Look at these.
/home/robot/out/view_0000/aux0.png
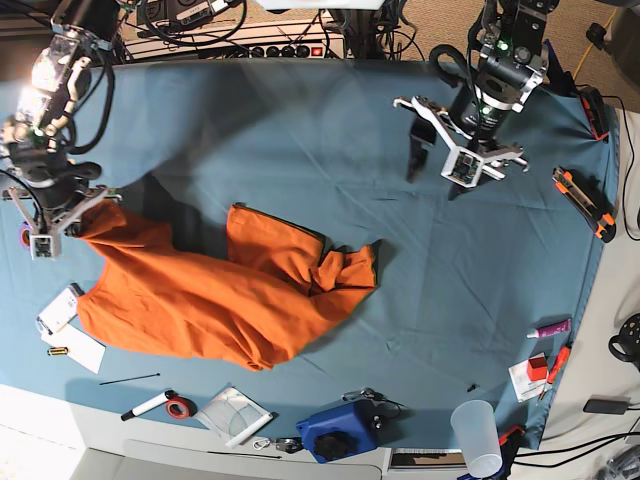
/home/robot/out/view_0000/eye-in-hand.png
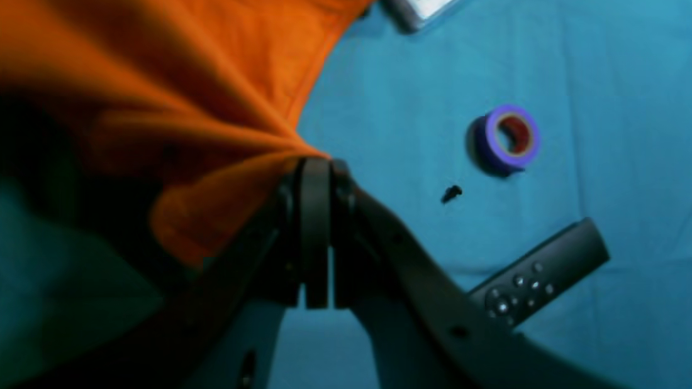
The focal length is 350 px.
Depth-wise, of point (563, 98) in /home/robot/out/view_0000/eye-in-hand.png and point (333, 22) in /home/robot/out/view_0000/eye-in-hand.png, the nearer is point (333, 22) in /home/robot/out/view_0000/eye-in-hand.png.
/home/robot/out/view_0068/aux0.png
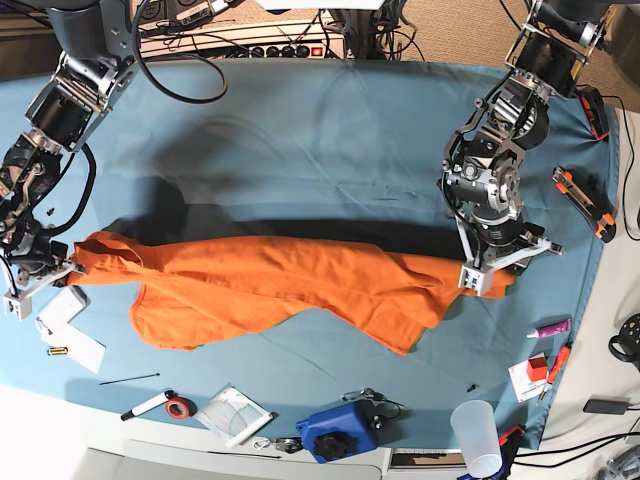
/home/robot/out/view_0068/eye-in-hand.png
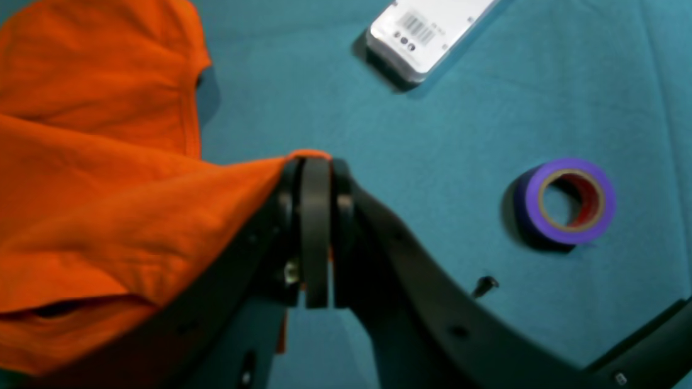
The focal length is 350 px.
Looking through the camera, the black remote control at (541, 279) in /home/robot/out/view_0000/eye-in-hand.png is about 0.278 meters away.
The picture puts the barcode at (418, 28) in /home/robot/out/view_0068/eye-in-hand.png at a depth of 0.217 meters.
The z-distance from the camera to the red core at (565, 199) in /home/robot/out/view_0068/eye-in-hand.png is 0.227 meters.
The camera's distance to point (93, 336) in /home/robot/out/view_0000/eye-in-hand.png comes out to 0.188 meters.
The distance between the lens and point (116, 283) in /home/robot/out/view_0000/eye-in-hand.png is 0.197 meters.
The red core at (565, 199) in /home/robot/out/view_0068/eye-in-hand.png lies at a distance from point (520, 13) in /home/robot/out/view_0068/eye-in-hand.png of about 0.127 meters.
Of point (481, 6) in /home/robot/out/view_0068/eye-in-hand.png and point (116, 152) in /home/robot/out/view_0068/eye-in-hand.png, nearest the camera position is point (116, 152) in /home/robot/out/view_0068/eye-in-hand.png.
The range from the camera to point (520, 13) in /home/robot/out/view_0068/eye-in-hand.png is 0.239 meters.
